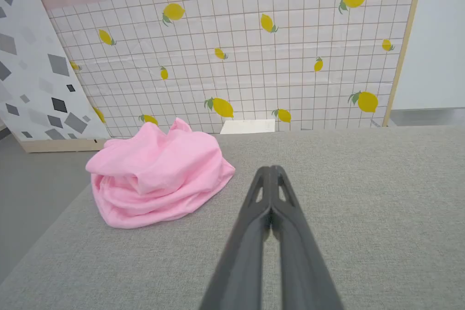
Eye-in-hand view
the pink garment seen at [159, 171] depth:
26.2 cm
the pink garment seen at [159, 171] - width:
18.2 cm
